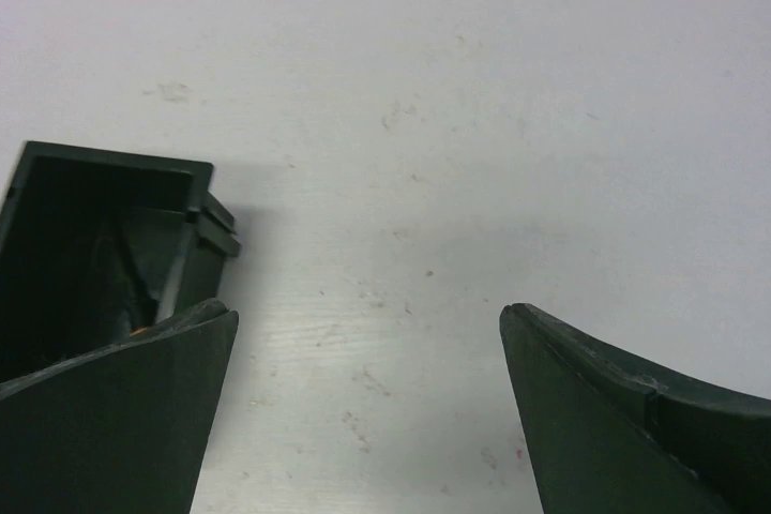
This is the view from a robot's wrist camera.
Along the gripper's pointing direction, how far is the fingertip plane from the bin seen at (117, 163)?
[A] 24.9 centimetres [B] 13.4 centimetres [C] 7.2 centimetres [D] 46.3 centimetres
[B] 13.4 centimetres
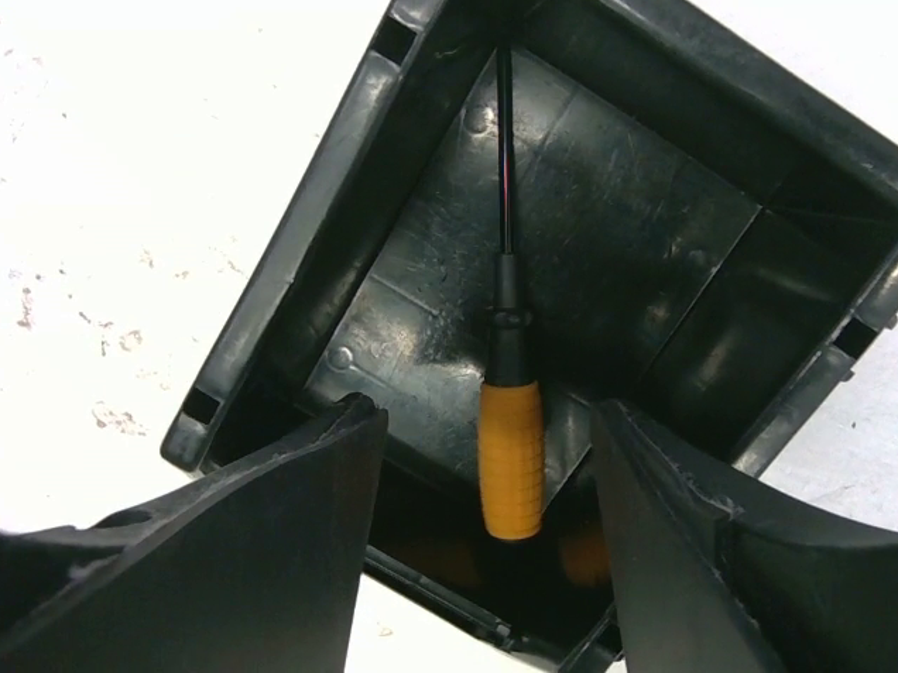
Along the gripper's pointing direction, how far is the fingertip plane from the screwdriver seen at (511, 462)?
1.1 centimetres.
